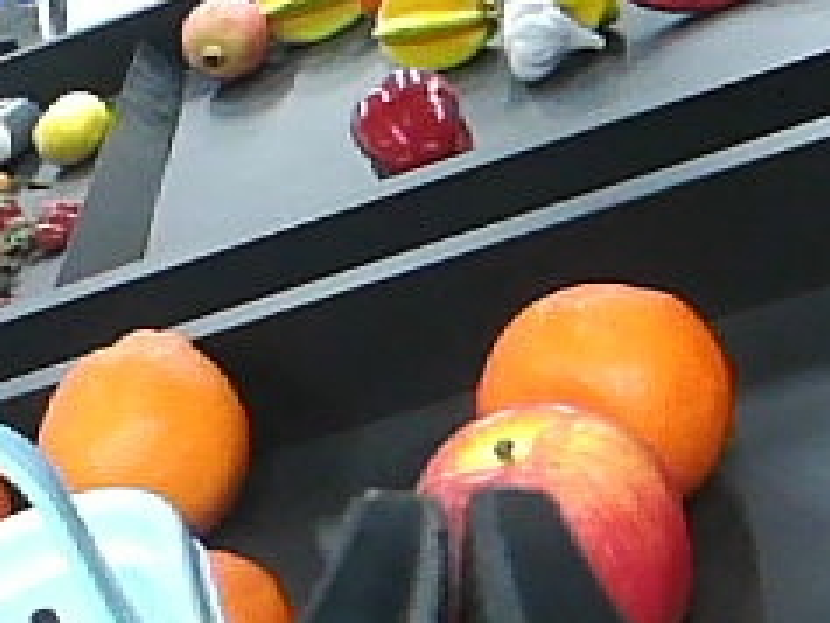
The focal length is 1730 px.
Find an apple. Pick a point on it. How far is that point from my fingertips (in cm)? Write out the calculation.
Where the fingertips would meet: at (443, 617), depth ≈ 12.0 cm
Apple: at (569, 453), depth ≈ 57.1 cm
Ahead = object depth − fingertip depth = 57.1 − 12.0 = 45.1 cm
Right of the fingertips ≈ 4.2 cm
Down from the fingertips ≈ 5.8 cm
Straight-line distance = √(ahead² + right² + down²) = √(45.1² + 4.2² + 5.8²) = 45.7 cm
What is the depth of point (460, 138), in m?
1.08
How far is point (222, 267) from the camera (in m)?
0.93
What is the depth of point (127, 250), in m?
1.18
